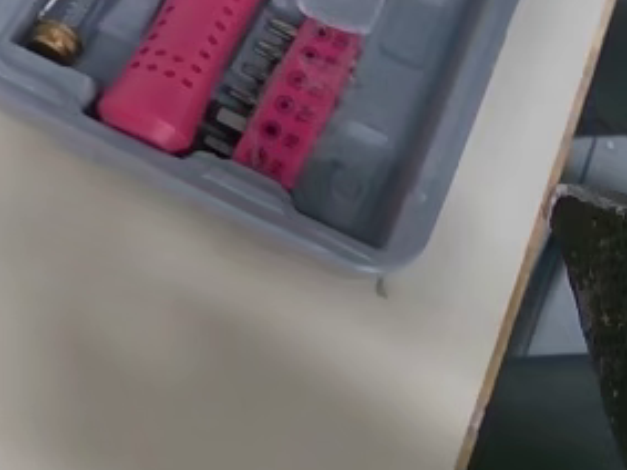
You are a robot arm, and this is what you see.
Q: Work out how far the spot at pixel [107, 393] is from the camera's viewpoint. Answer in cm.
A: About 19.5 centimeters
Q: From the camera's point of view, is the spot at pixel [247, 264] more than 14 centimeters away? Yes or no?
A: Yes
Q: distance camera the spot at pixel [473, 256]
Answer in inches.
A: About 9.0 inches
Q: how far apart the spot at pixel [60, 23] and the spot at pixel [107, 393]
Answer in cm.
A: About 9.1 centimeters
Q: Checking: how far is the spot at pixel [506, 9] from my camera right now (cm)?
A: About 24.0 centimeters
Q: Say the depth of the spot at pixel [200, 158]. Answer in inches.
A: About 8.0 inches
